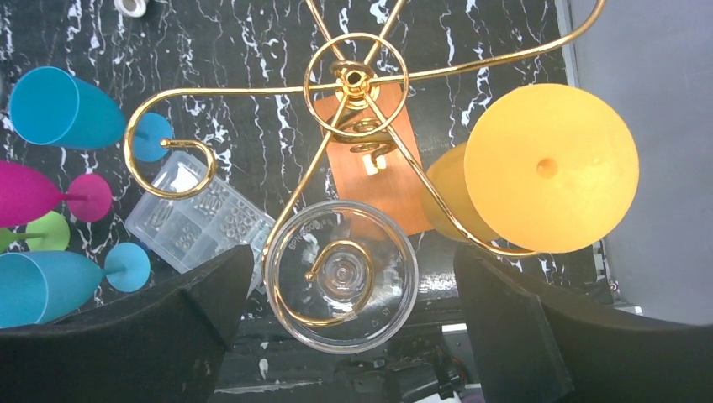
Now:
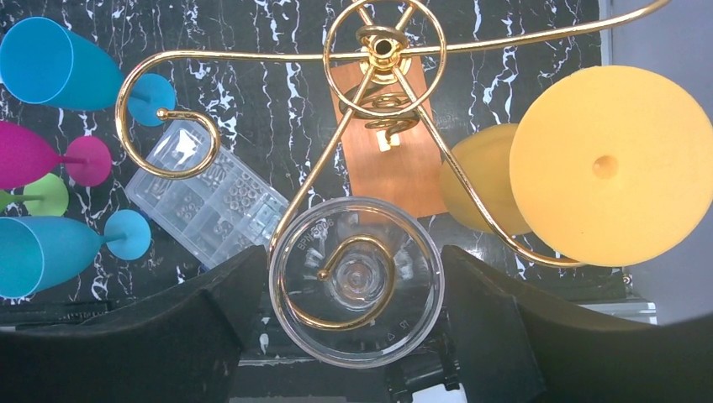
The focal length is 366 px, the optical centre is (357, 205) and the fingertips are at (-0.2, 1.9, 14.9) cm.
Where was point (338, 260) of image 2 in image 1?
[325, 260]
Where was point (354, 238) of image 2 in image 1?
[340, 240]
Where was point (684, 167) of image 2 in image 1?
[611, 164]
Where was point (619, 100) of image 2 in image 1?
[552, 111]
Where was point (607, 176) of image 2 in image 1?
[549, 176]
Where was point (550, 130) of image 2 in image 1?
[496, 139]
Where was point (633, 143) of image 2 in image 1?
[568, 146]
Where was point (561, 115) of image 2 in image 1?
[504, 126]
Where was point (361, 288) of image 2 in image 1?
[347, 282]
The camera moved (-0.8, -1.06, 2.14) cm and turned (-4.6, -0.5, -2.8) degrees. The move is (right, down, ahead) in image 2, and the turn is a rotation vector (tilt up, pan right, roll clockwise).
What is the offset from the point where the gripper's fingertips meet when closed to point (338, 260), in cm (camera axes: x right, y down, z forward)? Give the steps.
Same point in image 1: (325, 260)
Lens distortion: small
Without the rotation = (325, 260) rotated by (4.6, 0.5, 2.8) degrees = (327, 229)
Parallax in y = 229 - 260 = -31 px
Pixels from centre = 229 - 205 = 24 px
Depth = (focal length × move down - pixels from centre × move ahead) / parallax = (366 × (-1.06) - 24 × 2.14) / (-31) = (-387.96 - 51.36) / (-31) = -439.32 / (-31) = 14.2 cm
Right of the camera = (x - centre x) × depth / focal length = (338 - 357) × 14.2 / 366 = -0.7 cm
Down from the camera = (y - centre y) × depth / focal length = (260 - 205) × 14.2 / 366 = 2.1 cm
Offset = (right, down, depth) - fingertips = (-0.7, 2.1, 14.2) - (-0.2, 1.9, 14.9) = (-0.5, 0.2, -0.7) cm
Between the fingers? yes
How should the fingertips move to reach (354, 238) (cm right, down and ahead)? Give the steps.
Same point in image 1: (340, 240)
Lens distortion: small
Without the rotation = (340, 240) rotated by (4.6, 0.5, 2.8) degrees = (342, 210)
Parallax in y = 210 - 238 = -28 px
Pixels from centre = 210 - 205 = 5 px
Depth = (focal length × move down - pixels from centre × move ahead) / parallax = (366 × (-1.06) - 5 × 2.14) / (-28) = (-387.96 - 10.7) / (-28) = -398.66 / (-28) = 14.2 cm
Right of the camera = (x - centre x) × depth / focal length = (354 - 357) × 14.2 / 366 = -0.1 cm
Down from the camera = (y - centre y) × depth / focal length = (238 - 205) × 14.2 / 366 = 1.3 cm
Offset = (right, down, depth) - fingertips = (-0.1, 1.3, 14.2) - (-0.2, 1.9, 14.9) = (0.1, -0.6, -0.7) cm
Between the fingers? yes
